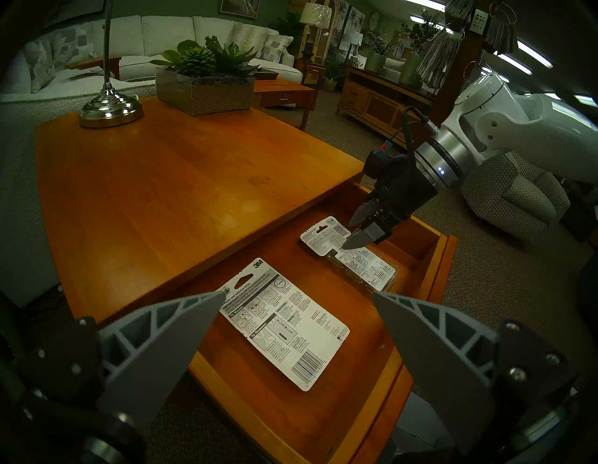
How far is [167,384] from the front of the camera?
0.221 ft

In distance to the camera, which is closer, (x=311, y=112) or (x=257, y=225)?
(x=257, y=225)

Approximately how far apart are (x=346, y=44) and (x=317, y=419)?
254.14 inches

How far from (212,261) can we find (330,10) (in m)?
3.422

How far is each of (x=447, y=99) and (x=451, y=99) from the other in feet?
0.117

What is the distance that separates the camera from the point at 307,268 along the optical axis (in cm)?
38.8

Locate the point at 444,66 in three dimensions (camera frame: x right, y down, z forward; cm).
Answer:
(121.1, -137.5, 157.8)

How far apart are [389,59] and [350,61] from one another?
227.0 centimetres

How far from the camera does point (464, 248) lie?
4.817ft

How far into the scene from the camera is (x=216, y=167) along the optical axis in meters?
0.365

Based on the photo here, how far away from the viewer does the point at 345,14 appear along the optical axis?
4365 millimetres

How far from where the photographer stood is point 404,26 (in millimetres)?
2106

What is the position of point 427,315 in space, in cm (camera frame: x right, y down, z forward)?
(4.7, 3.0, 7.9)

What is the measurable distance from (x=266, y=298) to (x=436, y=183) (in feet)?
0.940

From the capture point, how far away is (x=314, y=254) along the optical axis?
41.6cm

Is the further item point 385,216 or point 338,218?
point 338,218

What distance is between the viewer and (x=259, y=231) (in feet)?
0.937

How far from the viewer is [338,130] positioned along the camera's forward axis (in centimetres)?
269.5

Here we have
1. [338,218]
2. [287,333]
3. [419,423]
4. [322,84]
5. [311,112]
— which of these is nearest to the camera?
[287,333]

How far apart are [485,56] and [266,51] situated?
254.5 cm

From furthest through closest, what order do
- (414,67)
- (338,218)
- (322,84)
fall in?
(322,84)
(414,67)
(338,218)

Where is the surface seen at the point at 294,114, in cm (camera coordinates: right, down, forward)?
(-4.7, -145.7, 269.8)

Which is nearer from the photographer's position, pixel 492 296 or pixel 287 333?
pixel 287 333
